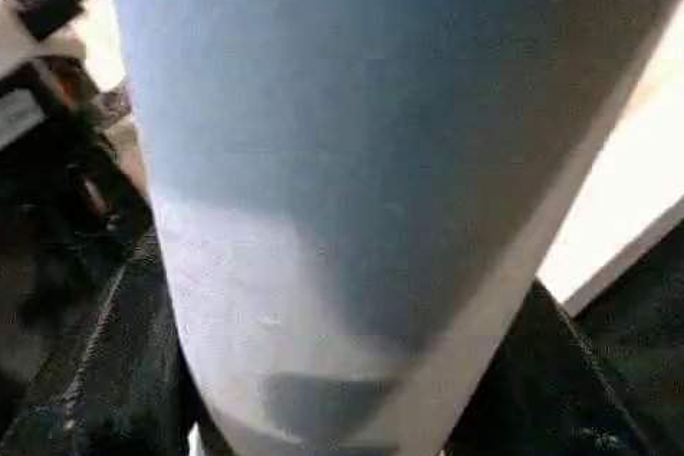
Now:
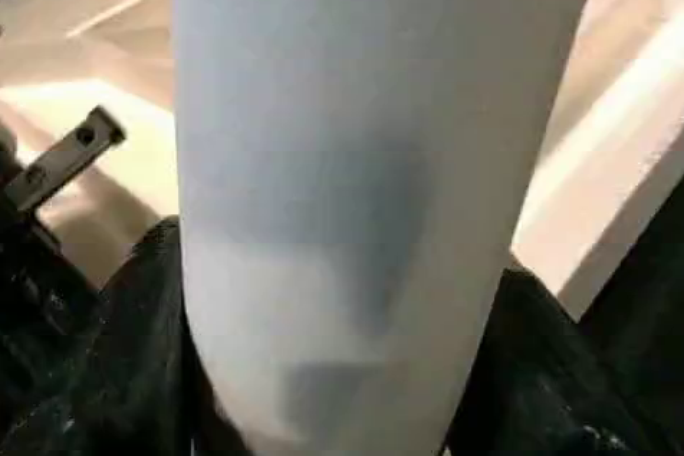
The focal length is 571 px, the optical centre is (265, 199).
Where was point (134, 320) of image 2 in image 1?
on the gripper
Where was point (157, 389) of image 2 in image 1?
on the gripper
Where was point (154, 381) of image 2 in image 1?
on the gripper
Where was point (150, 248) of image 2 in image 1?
on the gripper
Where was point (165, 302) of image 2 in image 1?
on the gripper
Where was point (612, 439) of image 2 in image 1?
on the gripper
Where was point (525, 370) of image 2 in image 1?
on the gripper
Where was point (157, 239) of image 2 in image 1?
on the gripper
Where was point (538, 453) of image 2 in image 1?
on the gripper
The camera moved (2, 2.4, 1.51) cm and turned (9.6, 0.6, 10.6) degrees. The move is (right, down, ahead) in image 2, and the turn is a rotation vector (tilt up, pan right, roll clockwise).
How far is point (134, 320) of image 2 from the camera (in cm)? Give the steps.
Match in image 1: it moves with the camera, so can't triangulate
Depth by eye: about 7.0 cm
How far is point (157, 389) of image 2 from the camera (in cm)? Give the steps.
Match in image 1: it moves with the camera, so can't triangulate
Depth by eye: about 6.4 cm
